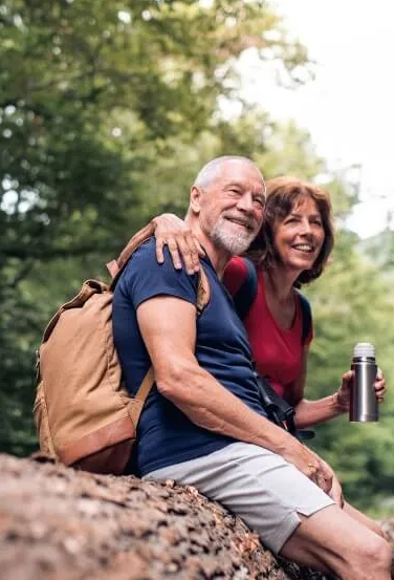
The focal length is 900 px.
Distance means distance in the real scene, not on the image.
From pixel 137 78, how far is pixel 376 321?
11380 mm

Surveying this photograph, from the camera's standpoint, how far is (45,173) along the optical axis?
37.7 ft

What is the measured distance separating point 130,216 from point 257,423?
8992 millimetres

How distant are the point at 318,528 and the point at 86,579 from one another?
1492mm

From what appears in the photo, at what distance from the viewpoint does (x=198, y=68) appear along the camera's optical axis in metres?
11.6

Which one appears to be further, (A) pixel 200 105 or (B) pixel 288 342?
(A) pixel 200 105

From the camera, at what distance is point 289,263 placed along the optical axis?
13.2 feet

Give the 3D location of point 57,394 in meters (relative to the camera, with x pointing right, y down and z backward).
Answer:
(-0.46, 0.35, -2.98)

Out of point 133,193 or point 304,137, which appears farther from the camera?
point 304,137

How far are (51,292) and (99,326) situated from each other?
432 inches

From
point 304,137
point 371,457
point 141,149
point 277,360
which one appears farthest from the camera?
point 371,457

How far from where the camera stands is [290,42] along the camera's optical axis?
13.2 m

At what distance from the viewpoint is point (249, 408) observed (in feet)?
10.0

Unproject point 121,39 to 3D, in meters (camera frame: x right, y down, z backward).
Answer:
(-0.96, -3.16, -11.30)

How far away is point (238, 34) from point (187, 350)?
9399 millimetres

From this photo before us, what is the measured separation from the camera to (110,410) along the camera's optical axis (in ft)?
9.70

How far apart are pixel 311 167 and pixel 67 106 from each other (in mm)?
9889

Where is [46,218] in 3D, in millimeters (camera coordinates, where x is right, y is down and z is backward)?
(-2007, -951, -11975)

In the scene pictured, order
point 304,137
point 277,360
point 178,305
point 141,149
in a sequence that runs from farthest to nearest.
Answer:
point 304,137
point 141,149
point 277,360
point 178,305

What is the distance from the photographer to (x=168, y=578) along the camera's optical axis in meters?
1.93

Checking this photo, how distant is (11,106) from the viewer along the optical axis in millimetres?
12192

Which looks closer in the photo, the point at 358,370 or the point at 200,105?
the point at 358,370

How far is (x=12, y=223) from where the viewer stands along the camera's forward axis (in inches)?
449
